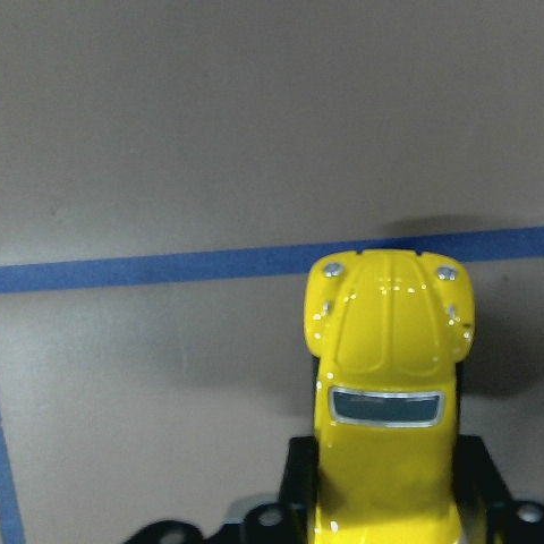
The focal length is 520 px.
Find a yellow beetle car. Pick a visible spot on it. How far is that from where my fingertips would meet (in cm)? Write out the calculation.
Where the fingertips would meet: pixel (390, 462), depth ≈ 16.0 cm
Yellow beetle car: pixel (388, 312), depth ≈ 14.7 cm
Forward = object depth − fingertip depth = 14.7 − 16.0 = -1.3 cm
Right of the fingertips ≈ -0.2 cm
Down from the fingertips ≈ -4.7 cm
Straight-line distance = √(forward² + right² + down²) = √((-1.3)² + (-0.2)² + (-4.7)²) = 4.9 cm
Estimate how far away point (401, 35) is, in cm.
17.0
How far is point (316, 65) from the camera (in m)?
0.17
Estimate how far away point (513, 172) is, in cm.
17.5
